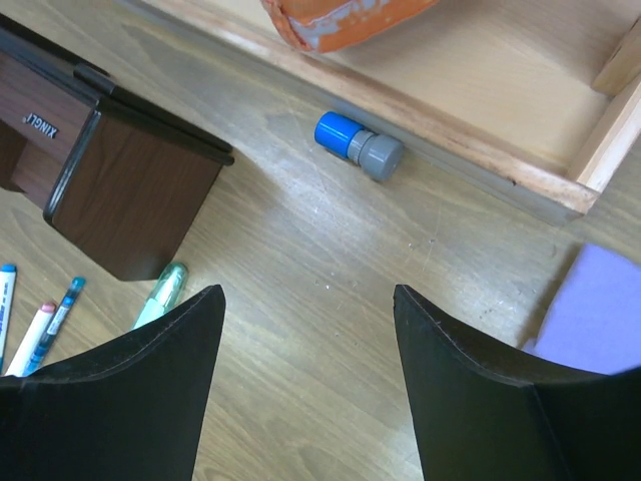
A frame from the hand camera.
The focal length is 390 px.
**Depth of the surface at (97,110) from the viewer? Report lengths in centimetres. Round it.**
It's about 22cm away.

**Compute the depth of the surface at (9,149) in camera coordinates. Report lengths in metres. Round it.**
Maybe 0.28m.

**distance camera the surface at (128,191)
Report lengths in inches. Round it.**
That's 10in.

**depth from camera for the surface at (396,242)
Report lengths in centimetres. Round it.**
I'd say 31cm.

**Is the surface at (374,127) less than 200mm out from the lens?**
No.

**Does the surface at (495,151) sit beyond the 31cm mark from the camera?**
No.

